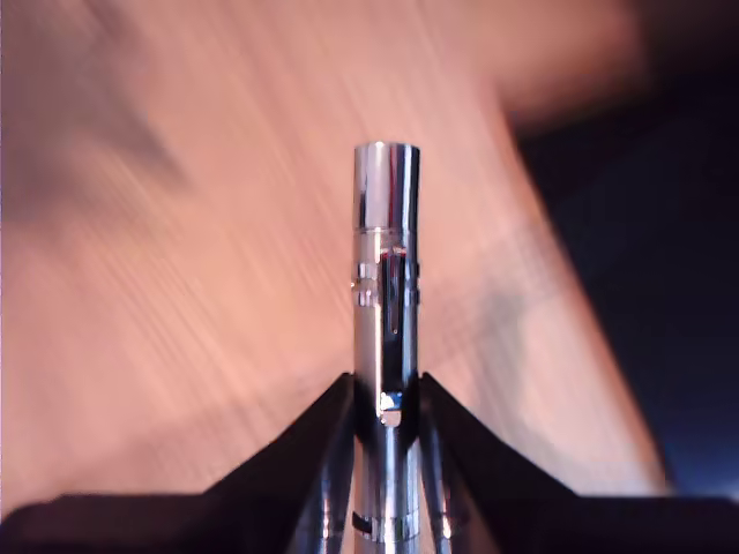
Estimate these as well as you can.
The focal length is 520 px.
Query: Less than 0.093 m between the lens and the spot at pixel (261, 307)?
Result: No.
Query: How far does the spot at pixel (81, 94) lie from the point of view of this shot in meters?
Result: Roughly 0.258 m.
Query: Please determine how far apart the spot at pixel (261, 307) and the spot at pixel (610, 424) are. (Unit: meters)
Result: Roughly 0.154 m.
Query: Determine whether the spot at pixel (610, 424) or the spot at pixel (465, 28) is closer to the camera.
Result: The spot at pixel (610, 424).
